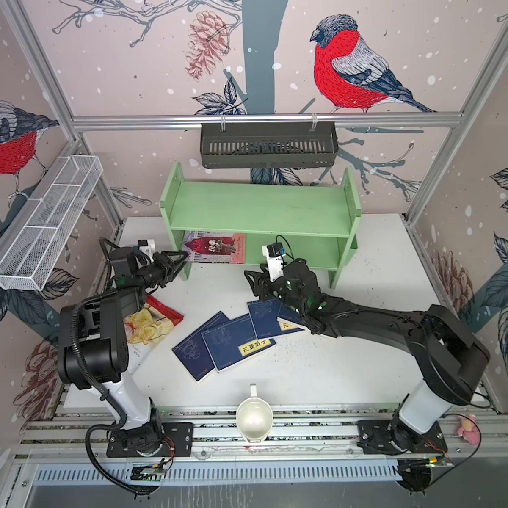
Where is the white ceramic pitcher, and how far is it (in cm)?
(254, 415), 76.6 cm
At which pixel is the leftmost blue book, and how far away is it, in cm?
(192, 352), 87.6 cm
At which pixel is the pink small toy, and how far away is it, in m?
(467, 428), 0.738 m
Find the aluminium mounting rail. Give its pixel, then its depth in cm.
(468, 437), 72.9 cm
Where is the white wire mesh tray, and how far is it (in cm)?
(36, 244), 74.4 cm
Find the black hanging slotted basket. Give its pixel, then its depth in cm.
(223, 144), 95.3 cm
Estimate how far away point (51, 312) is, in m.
0.88
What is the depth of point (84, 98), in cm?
90.4
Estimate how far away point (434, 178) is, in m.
1.10
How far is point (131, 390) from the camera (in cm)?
59.0
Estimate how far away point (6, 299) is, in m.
0.72
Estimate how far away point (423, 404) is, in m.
0.56
